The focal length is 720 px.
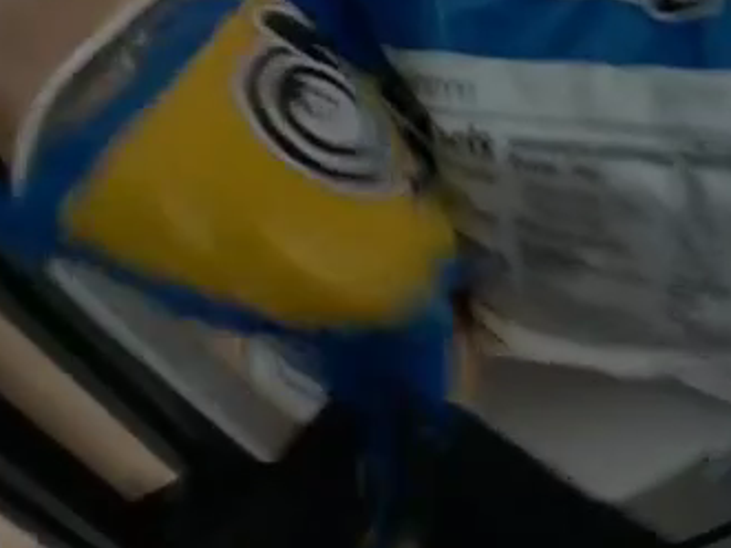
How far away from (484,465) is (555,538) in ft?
0.054

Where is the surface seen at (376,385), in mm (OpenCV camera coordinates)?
(1, 17, 108)

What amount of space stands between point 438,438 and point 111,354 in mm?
146

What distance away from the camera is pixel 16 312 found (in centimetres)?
19.4

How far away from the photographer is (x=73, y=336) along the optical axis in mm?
201

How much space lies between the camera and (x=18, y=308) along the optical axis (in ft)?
0.634

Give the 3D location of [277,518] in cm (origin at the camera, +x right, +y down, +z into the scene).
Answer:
(-0.8, 2.3, 6.5)

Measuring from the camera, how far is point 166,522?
24.8 centimetres

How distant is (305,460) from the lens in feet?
0.256

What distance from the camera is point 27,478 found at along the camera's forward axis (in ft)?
0.712

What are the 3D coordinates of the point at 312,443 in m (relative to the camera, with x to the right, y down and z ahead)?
(-0.006, 0.020, 0.082)

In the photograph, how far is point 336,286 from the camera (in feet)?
0.360

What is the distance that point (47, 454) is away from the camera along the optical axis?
0.737 ft

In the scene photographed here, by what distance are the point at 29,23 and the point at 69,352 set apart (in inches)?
3.66

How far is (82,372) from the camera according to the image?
0.689 ft

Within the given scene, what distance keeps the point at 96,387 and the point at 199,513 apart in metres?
0.061

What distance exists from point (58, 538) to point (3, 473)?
0.033 meters
